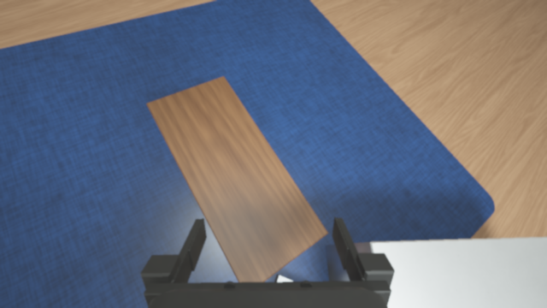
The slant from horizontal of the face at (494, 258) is 0°.
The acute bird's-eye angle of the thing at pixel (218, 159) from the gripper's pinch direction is 58°.
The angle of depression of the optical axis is 65°.
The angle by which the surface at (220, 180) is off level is 0°.
